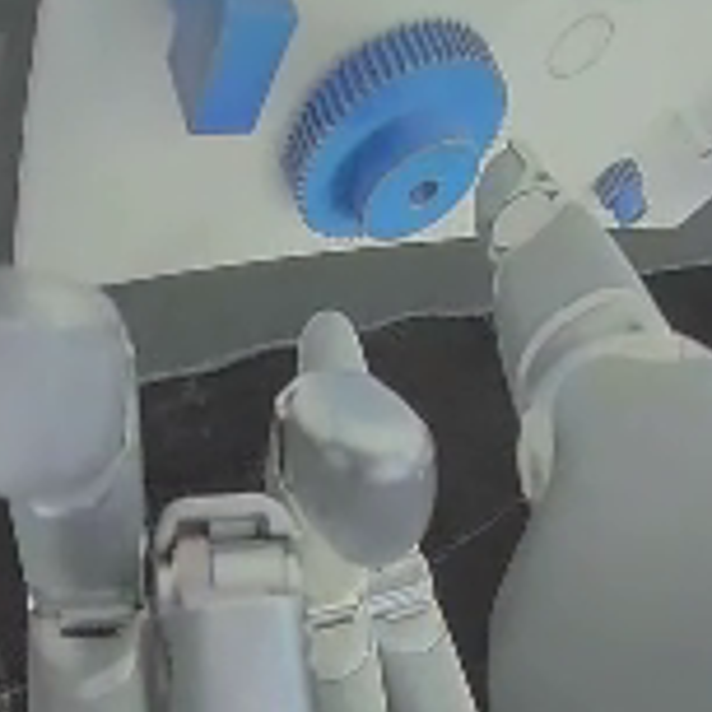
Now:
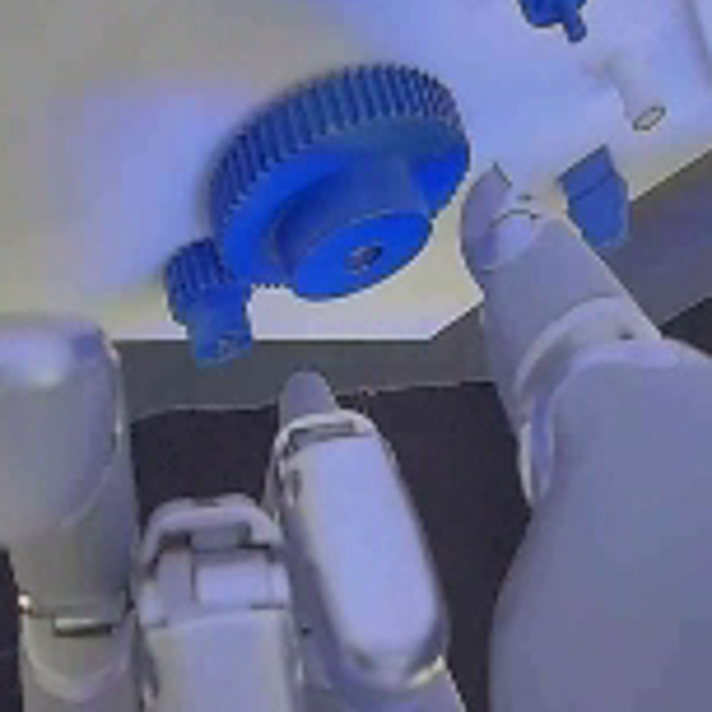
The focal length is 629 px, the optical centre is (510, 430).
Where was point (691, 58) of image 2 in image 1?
out of view
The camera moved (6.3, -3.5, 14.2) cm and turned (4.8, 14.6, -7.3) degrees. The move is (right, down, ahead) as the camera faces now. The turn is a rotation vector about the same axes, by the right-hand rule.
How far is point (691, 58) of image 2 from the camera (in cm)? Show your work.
Same point in image 1: out of view, so can't triangulate
Depth ~ 16.8 cm
